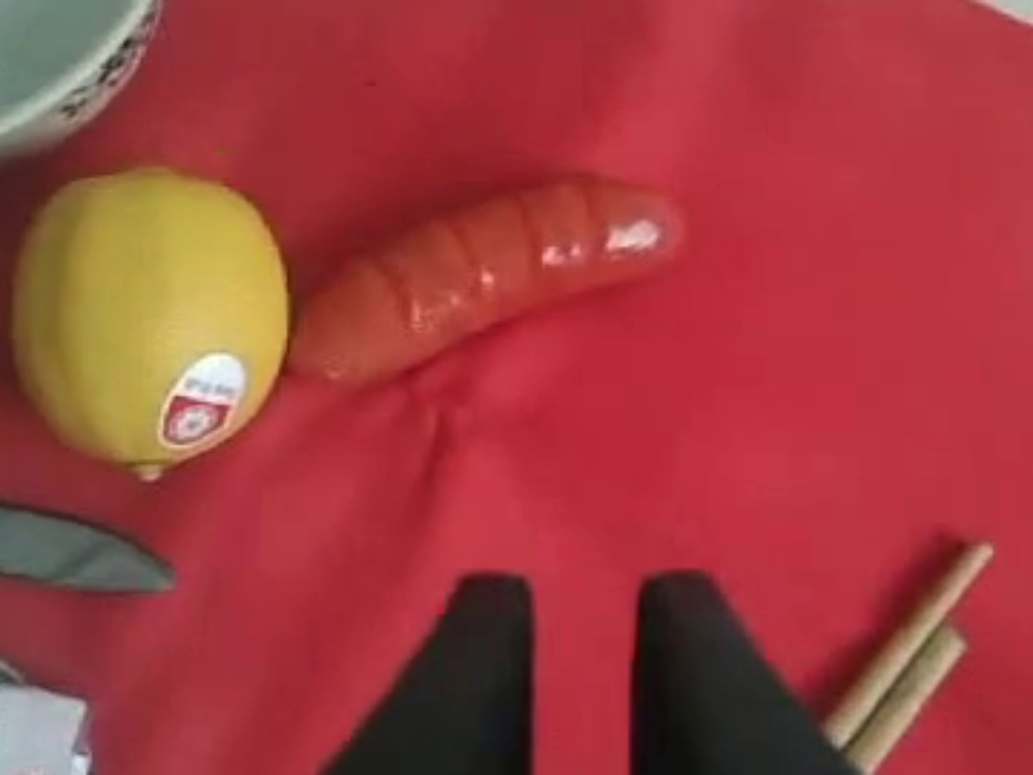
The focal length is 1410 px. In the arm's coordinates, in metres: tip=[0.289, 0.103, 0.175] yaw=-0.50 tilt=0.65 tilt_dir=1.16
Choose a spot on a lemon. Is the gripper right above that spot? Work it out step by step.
Lemon: at (153, 294)
Going straight down, the gripper lands at: (624, 696)
Gap right in the image ~ -0.093 m
Gap up in the image ~ 0.076 m
Image right, in the arm's axes = (cos(yaw), sin(yaw)) = (cos(-0.50), sin(-0.50)) = (0.878, -0.479)
Image up, in the arm's axes = (-sin(yaw), cos(yaw)) = (0.479, 0.878)
Move = gap right * image right + gap up * image up = -0.093 * (0.878, -0.479) + 0.076 * (0.479, 0.878) = (-0.045, 0.111) m
Target = tip + move = (0.289, 0.103) + (-0.045, 0.111) = (0.244, 0.214) m
Distance to move = sqrt((-0.045)**2 + 0.111**2) = 0.120 m
Lined up (within 0.02 m)? 0.120 >= 0.02, so no
